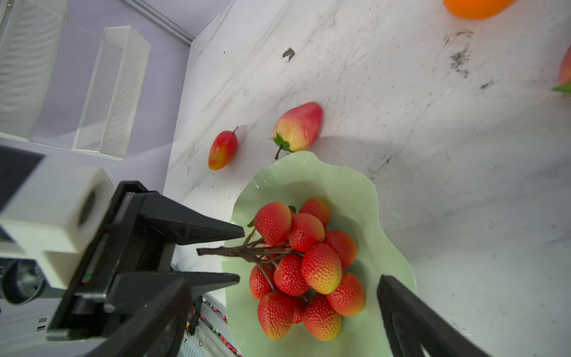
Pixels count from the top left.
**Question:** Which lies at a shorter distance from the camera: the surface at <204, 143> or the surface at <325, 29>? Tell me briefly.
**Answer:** Should be the surface at <325, 29>.

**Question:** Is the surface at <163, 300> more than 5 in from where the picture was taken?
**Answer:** No

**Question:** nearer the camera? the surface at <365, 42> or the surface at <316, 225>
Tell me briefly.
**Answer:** The surface at <316, 225>, by the look of it.

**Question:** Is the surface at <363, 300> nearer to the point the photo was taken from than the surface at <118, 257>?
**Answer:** No

